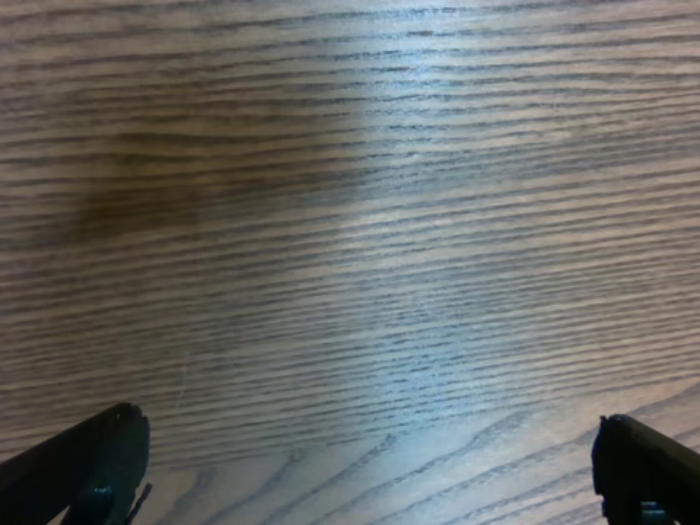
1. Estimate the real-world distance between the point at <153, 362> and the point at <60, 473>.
The vector from the point at <153, 362> to the point at <60, 473> has a length of 7.7 cm.
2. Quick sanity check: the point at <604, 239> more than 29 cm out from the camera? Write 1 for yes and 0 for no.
0
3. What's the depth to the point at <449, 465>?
The z-distance from the camera to the point at <449, 465> is 16.8 cm.
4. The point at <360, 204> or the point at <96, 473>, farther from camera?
Comparing the point at <360, 204> with the point at <96, 473>, the object at greater depth is the point at <360, 204>.
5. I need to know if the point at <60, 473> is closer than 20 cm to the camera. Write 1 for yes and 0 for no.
1
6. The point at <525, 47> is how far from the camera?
The camera is separated from the point at <525, 47> by 12.8 cm.
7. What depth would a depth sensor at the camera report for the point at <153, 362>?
The point at <153, 362> has a depth from the camera of 14.7 cm.
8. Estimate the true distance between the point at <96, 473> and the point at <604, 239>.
The 3D distance between the point at <96, 473> and the point at <604, 239> comes to 14.6 cm.
